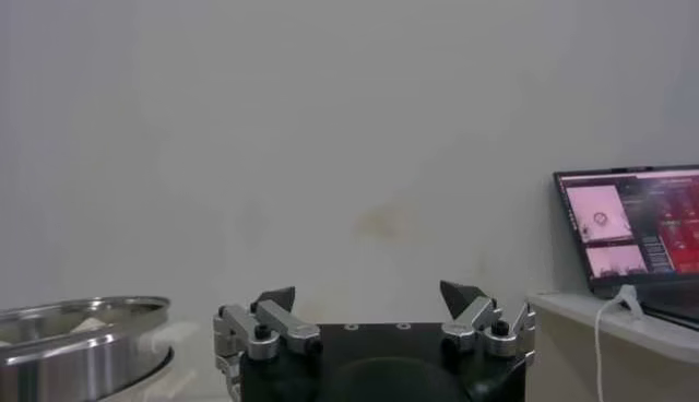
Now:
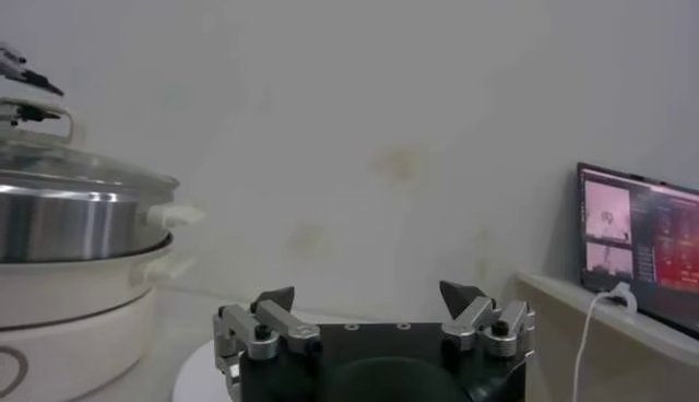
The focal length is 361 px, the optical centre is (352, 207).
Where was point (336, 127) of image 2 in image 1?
[312, 205]
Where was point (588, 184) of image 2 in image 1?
[570, 190]
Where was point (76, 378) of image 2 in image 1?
out of view
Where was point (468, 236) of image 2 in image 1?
[466, 273]
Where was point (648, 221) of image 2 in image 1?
[645, 209]
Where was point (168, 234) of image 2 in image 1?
[169, 351]
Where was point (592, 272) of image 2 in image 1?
[600, 278]
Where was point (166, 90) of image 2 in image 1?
[157, 214]
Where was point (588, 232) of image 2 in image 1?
[584, 238]
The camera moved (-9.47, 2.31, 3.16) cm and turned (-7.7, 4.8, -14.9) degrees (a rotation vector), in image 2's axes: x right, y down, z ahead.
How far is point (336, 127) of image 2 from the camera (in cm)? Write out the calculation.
Same point in image 1: (312, 205)
Lens distortion: small
Corrected for the turn = (312, 205) rotated by (7.7, -4.8, 14.9) degrees = (289, 142)
Disparity in x = 289 − 336 = -47 px
Pixels from centre = 289 − 352 = -63 px
Depth = (focal length × move right − pixels from centre × move ahead) / disparity = (361 × (-9.47) − (-63) × 3.16) / (-47) = (-3418.67 − (-199.08)) / (-47) = -3219.59 / (-47) = 68.5 cm
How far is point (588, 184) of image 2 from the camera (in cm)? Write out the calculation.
Same point in image 1: (570, 190)
Lens distortion: small
Corrected for the turn = (570, 190) rotated by (7.7, -4.8, 14.9) degrees = (535, 194)
Disparity in x = 535 − 588 = -53 px
Pixels from centre = 535 − 352 = 183 px
Depth = (focal length × move right − pixels from centre × move ahead) / disparity = (361 × (-9.47) − 183 × 3.16) / (-53) = (-3418.67 − 578.28) / (-53) = -3996.95 / (-53) = 75.4 cm
